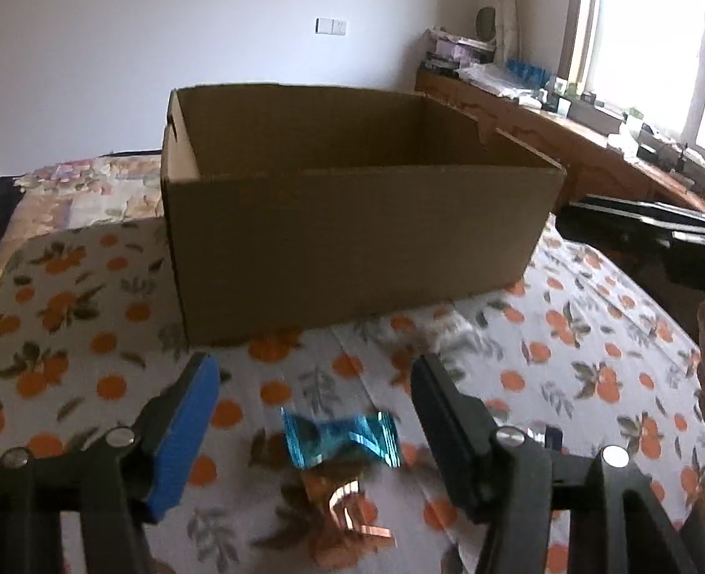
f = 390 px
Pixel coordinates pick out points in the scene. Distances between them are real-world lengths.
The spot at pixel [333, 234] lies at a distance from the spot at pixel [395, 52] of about 219 cm.
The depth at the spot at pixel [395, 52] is 194 cm.
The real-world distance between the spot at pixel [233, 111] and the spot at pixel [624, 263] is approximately 147 cm.
